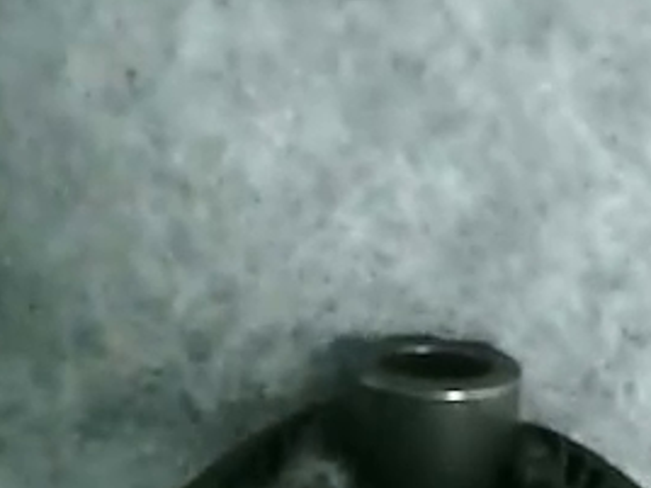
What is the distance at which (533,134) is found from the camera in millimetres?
106

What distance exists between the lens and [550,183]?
0.350 feet

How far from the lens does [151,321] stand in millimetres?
121

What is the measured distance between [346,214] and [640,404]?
0.036 m

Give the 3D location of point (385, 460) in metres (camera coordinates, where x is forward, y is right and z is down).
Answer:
(0.106, 0.006, 0.021)

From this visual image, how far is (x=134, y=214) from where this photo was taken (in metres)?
0.119

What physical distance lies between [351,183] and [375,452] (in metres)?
0.027

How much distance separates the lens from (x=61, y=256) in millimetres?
122

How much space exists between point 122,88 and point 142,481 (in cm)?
4.3

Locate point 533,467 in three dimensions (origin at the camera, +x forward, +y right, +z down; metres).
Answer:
(0.105, 0.020, 0.022)

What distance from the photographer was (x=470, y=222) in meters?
0.110

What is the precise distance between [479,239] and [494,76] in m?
0.016

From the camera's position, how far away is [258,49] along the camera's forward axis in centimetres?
11.1

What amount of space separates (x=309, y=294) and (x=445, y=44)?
3.0 cm

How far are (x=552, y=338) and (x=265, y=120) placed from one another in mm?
37

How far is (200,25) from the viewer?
11.2 cm

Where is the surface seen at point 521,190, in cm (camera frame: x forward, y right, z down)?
(10.8, 1.9, -0.5)

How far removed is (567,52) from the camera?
103mm
